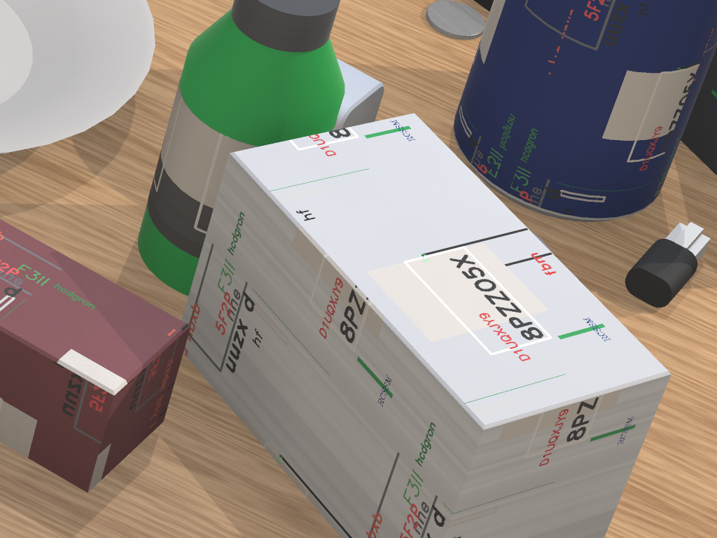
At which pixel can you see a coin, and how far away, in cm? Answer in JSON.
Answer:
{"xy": [455, 19], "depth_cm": 112.0}

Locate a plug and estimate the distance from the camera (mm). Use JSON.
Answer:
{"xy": [667, 265], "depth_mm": 1018}

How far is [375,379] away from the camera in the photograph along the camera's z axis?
864 millimetres

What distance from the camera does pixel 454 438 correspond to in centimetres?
84.0

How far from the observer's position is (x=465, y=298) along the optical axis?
87.1 centimetres

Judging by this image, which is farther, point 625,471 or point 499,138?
point 499,138

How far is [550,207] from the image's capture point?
3.400 feet

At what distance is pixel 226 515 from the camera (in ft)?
2.915

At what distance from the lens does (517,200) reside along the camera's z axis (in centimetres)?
103.9

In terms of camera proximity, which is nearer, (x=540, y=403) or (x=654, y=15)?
(x=540, y=403)

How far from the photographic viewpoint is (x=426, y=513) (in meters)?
0.857

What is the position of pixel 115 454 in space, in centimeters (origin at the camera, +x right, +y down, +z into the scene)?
(-6.8, 5.2, 88.6)

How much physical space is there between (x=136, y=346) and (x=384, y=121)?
0.109m

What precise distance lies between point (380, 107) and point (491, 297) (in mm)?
205

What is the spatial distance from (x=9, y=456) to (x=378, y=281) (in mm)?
116

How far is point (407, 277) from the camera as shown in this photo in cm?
87.2

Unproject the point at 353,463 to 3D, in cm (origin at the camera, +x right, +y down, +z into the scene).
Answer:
(-0.1, 5.4, 88.0)

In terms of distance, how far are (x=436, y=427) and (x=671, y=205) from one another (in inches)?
9.65

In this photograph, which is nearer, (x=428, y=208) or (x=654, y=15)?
(x=428, y=208)
